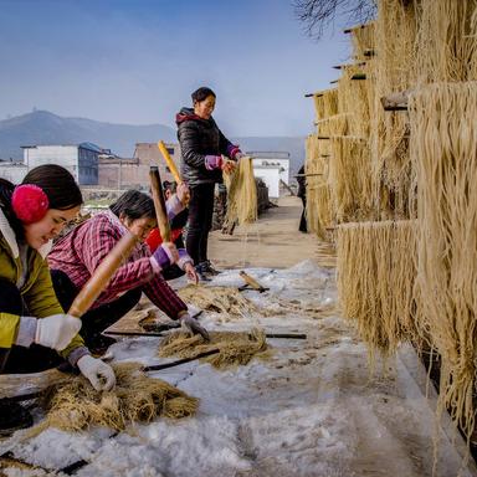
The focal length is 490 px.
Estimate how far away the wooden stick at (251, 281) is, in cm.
555.1
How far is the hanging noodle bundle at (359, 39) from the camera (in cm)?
493.4
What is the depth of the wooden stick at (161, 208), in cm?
236.5
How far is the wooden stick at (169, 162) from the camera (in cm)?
283.0
